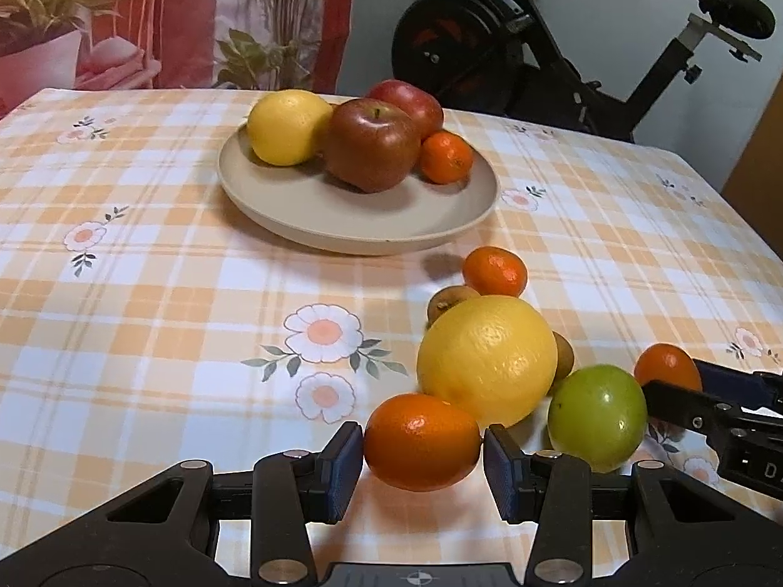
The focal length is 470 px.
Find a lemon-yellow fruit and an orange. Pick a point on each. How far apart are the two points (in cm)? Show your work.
Lemon-yellow fruit: at (286, 128), depth: about 29.0 cm
Orange: at (422, 441), depth: about 14.2 cm
Offset in the image plane: about 19.1 cm
Depth offset = 29.0 - 14.2 = 14.8 cm
Total distance = sqrt(offset in the image plane^2 + depth offset^2) = sqrt(19.1^2 + 14.8^2) = 24.2 cm
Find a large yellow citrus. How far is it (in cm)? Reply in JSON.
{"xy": [487, 362], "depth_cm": 17.8}
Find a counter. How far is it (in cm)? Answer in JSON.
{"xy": [117, 288], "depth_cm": 22.1}
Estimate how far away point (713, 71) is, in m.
1.014
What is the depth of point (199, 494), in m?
0.081
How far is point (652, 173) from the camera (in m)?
0.488
